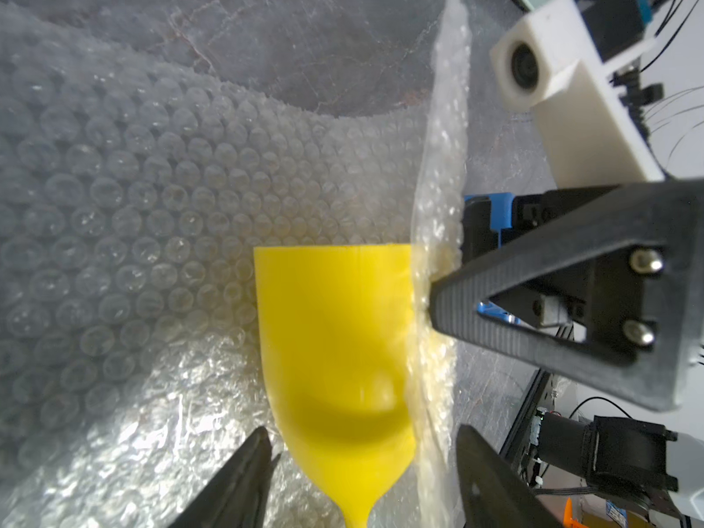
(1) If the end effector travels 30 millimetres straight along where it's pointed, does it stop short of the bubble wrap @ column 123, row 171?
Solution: yes
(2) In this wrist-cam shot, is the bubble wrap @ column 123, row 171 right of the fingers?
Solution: no
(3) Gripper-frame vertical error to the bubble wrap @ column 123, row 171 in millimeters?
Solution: 69 up
